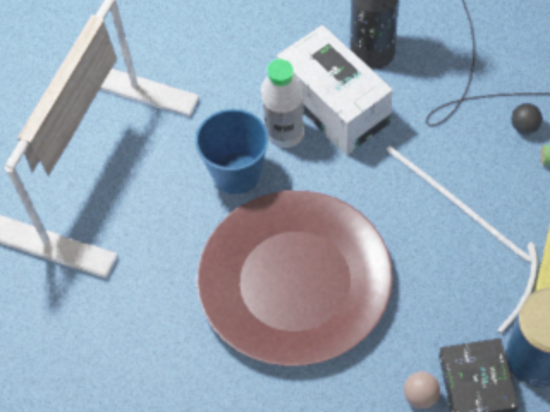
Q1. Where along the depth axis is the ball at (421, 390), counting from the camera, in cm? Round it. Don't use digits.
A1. one hundred fourteen centimetres

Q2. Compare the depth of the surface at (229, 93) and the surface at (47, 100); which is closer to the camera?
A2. the surface at (47, 100)

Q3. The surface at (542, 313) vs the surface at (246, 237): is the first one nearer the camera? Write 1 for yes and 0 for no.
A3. 1

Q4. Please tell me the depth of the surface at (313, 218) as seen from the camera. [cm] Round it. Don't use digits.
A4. one hundred twenty-eight centimetres

